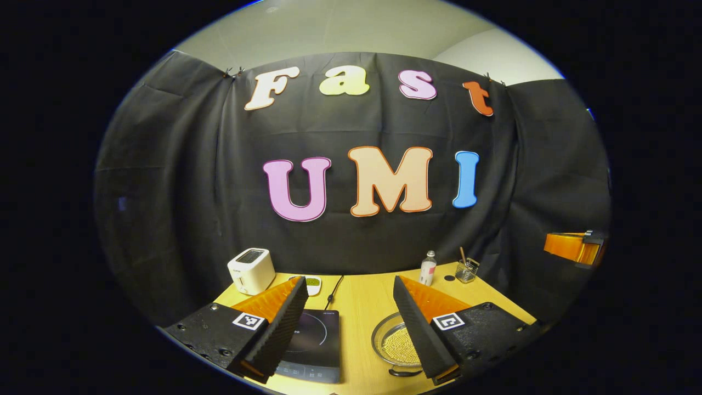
Prompt: how far away is point (350, 329) from the camera in this shot
Measure in inches. Digits only.
Response: 15.8

Prompt: So how far away from us is point (249, 312) in this picture, in inches? Digits only.
Response: 2.8

Prompt: Measure how far point (249, 312) and point (238, 269) are from each other. Measure in inches. Digits only.
Response: 23.4

Prompt: Work out how far point (260, 297) is from point (350, 329). Measure in inches. Digits only.
Response: 19.1

Prompt: What distance separates point (238, 269) from the camera, in inches? Digits only.
Response: 19.7

Prompt: Estimate depth: point (467, 243). Measure in inches. Digits only.
Response: 28.1

